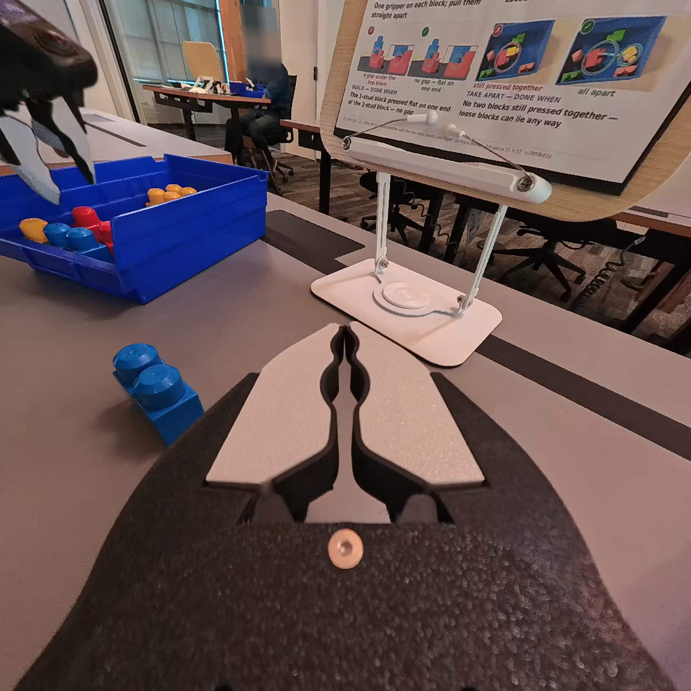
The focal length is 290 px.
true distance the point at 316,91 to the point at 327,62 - 0.37 metres.
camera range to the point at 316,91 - 4.41 metres.
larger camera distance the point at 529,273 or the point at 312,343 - The point at 529,273.
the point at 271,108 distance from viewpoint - 3.19 metres.
